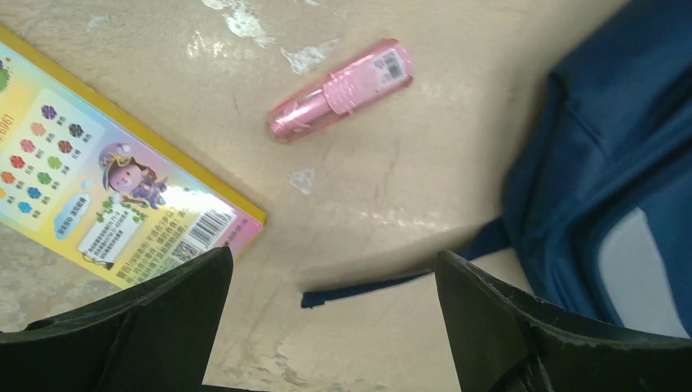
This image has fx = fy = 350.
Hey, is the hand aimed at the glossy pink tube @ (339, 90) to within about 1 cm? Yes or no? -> no
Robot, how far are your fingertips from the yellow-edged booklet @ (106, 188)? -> about 13.6 cm
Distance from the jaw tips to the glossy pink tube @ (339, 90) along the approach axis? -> about 8.8 cm
